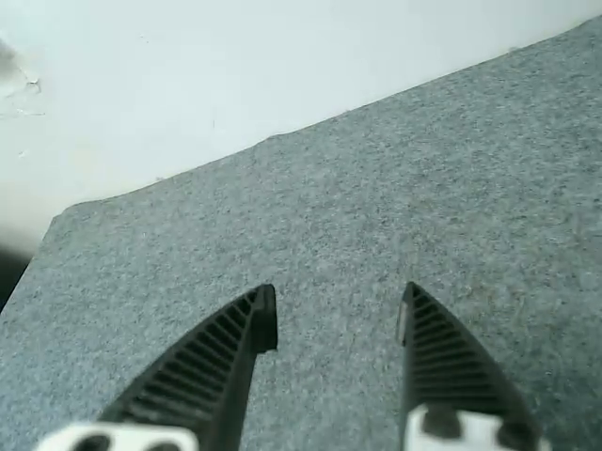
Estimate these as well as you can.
Give me the range from the camera to pixel [546, 416]. Use mm. Return JSON.
Answer:
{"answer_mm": 247}
how far away is pixel [503, 132] from the camera in this shot
Use mm. Return JSON.
Answer:
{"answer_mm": 435}
Can you tell how far pixel [452, 130] is from the camera in mm? Return JSON.
Answer:
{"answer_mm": 466}
